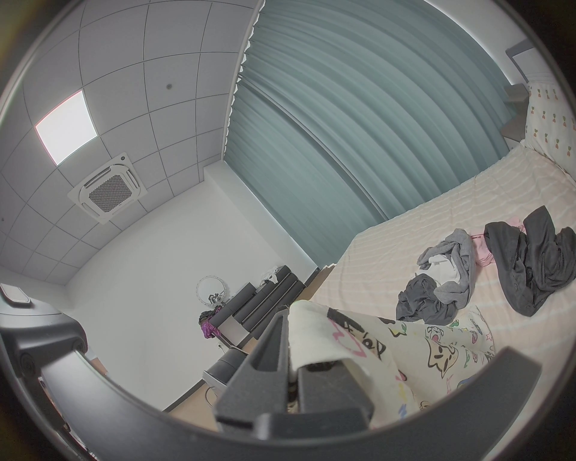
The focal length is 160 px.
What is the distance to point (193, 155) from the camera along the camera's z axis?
2.208m

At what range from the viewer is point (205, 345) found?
1963mm

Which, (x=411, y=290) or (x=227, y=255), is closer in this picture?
(x=411, y=290)

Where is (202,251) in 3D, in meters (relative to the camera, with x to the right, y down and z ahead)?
(-1.471, 0.373, 2.470)

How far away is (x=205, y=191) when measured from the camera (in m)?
2.837

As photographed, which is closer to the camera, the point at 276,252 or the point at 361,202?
the point at 361,202

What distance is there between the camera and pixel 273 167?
2.116m

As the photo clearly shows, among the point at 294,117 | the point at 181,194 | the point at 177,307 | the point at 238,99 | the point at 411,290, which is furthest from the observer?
the point at 181,194

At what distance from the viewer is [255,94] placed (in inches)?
60.50

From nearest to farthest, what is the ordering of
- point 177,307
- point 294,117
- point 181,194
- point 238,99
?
point 294,117 → point 238,99 → point 177,307 → point 181,194

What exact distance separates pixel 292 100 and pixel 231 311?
2.771m

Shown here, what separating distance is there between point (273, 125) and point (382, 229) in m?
1.683

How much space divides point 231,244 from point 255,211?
745mm

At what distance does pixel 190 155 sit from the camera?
85.02 inches

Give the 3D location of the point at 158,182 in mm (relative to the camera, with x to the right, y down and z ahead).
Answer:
(-2106, -771, 2009)

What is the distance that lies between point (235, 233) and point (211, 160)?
1.494 m

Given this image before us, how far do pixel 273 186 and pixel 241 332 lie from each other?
2.390 metres

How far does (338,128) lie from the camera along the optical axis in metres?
1.250

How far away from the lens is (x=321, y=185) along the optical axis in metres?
1.779

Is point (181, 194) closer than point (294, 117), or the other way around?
point (294, 117)

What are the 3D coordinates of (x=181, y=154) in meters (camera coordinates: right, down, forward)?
(-1.668, -1.182, 1.984)

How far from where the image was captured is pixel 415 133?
85.5 cm

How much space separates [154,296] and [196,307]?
75.0 cm
